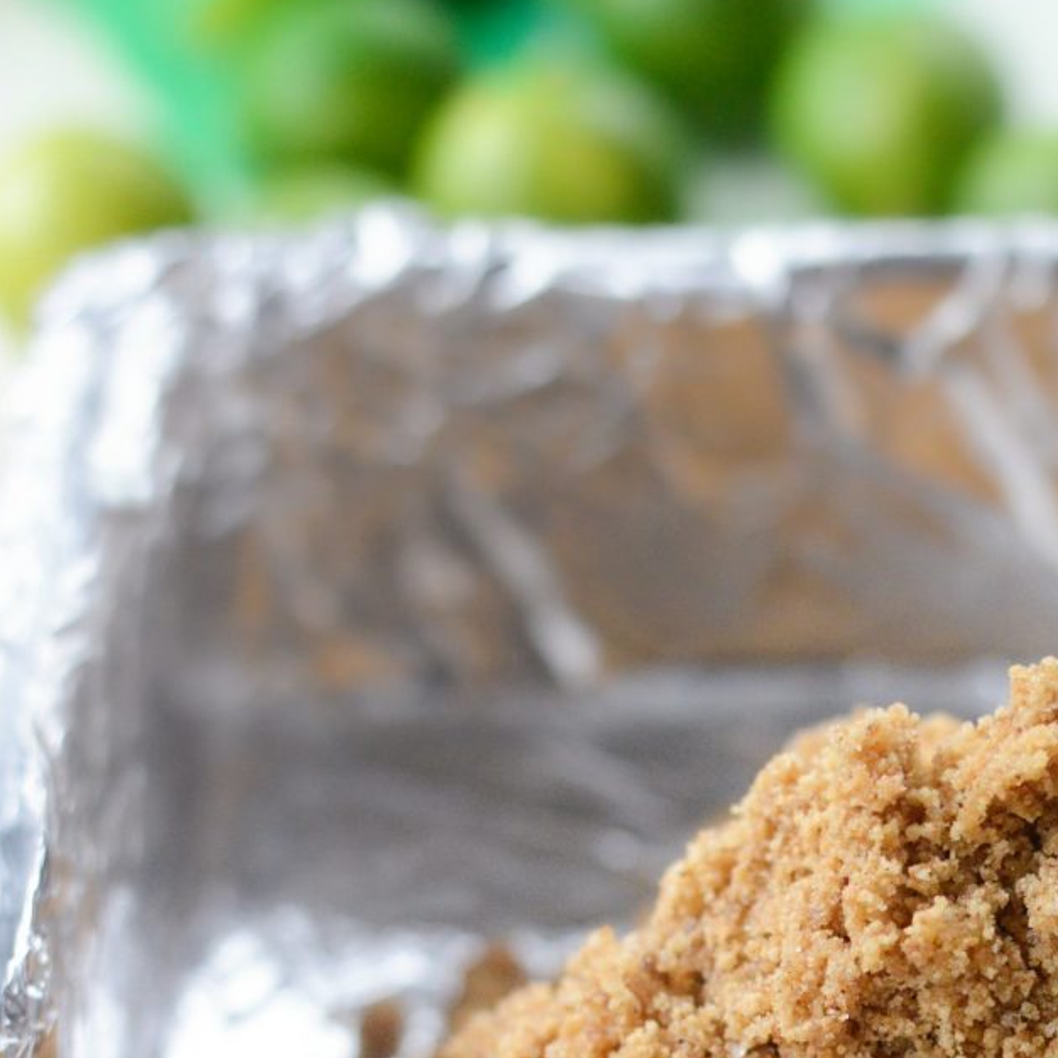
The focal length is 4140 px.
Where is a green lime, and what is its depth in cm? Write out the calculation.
Pixel: (550, 147)
Opposite edges: (418, 144), (676, 154)
Apparent span = √((676 − 418)² + (154 − 144)²) = 258 px
Physical span ≈ 3.0 cm
Depth = focal length × physical span / apparent span = 4140 × 3.0 / 258 = 48.1 cm
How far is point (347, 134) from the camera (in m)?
0.496
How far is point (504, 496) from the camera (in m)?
0.453
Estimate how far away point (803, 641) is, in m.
0.459
